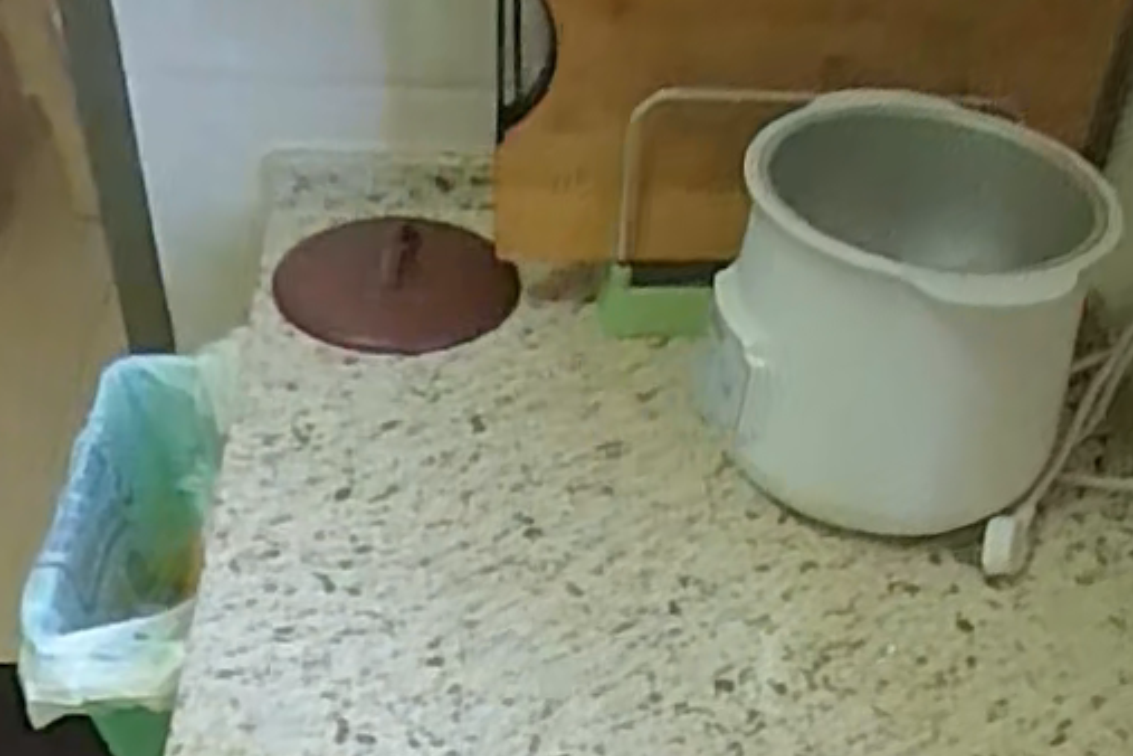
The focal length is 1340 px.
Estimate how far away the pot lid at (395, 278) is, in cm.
94.7
